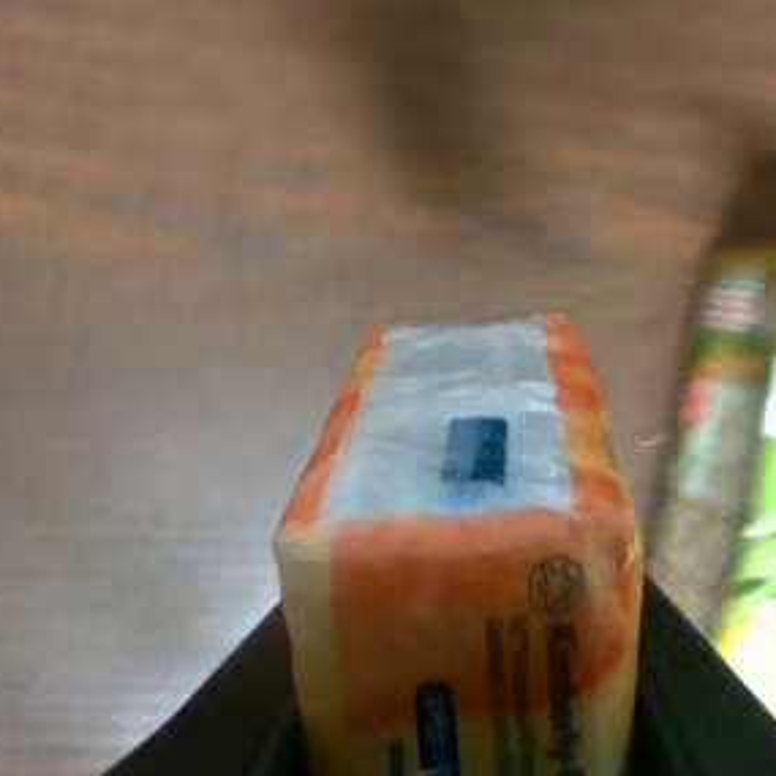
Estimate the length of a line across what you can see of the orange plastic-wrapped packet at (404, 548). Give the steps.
Actual span ≈ 2.6 cm
Endpoints: (276, 548), (638, 548)
Span in the image = 638 - 276 = 362 px
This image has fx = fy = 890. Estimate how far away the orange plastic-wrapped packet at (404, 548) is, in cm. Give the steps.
Depth = focal length · actual span / span in the image = 890 · 2.6 / 362 = 6.4 cm
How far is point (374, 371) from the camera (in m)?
0.096
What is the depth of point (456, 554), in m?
0.063
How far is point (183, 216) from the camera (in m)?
0.236
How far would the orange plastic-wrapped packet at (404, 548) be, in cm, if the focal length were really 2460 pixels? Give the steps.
Depth = focal length · actual span / span in the image = 2460 · 2.6 / 362 = 17.7 cm
